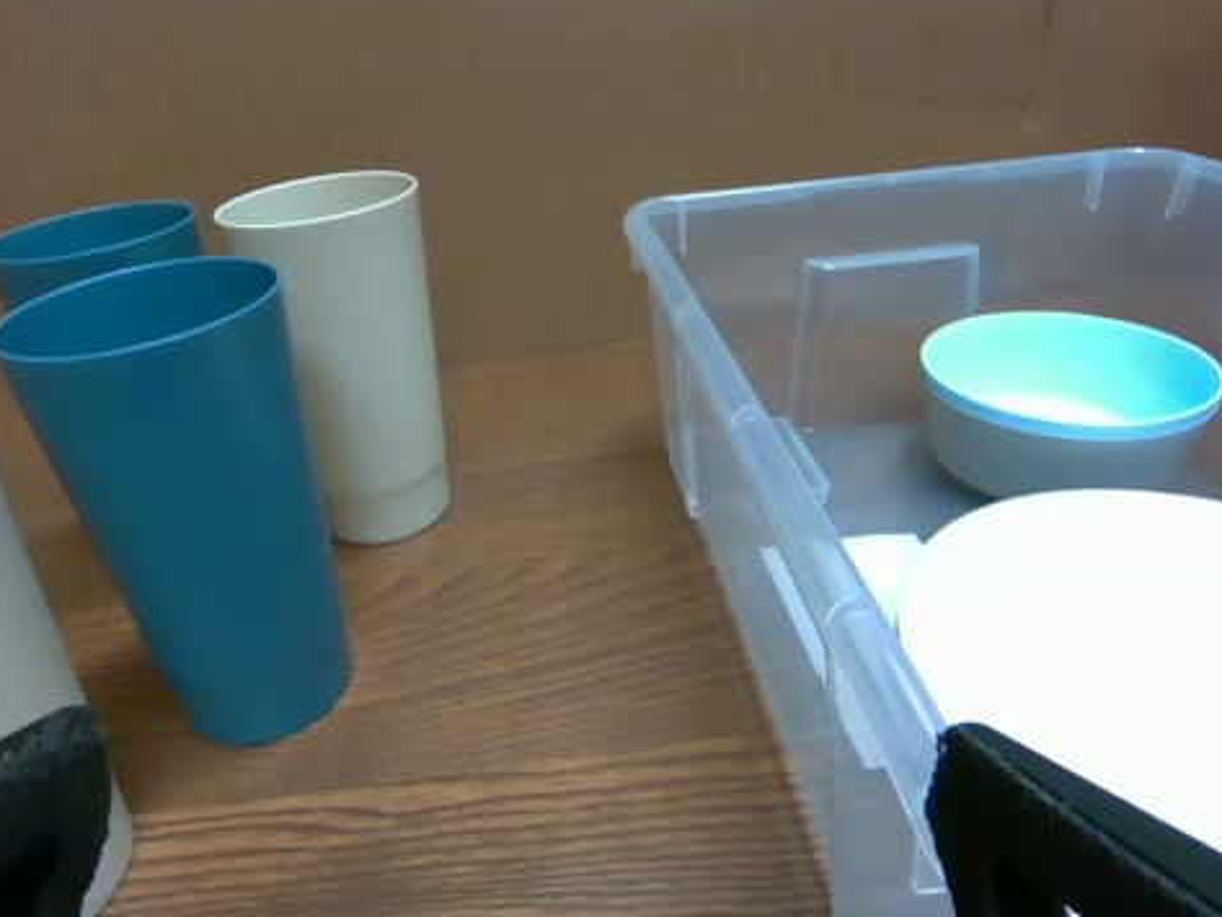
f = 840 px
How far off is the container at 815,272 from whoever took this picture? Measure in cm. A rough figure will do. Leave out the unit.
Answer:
43
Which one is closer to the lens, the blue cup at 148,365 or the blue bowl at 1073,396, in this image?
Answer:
blue cup
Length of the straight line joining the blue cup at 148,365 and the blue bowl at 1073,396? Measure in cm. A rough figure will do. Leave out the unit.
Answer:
42
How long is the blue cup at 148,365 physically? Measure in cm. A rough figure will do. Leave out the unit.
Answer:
18
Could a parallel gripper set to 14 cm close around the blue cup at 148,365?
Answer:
yep
